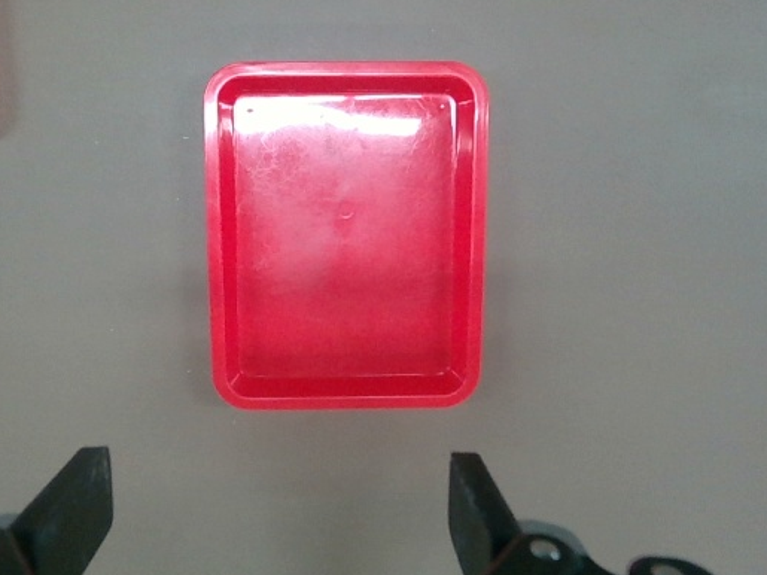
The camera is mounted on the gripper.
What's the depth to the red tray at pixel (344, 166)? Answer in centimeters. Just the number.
56.5

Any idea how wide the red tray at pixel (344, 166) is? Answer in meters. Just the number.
0.261

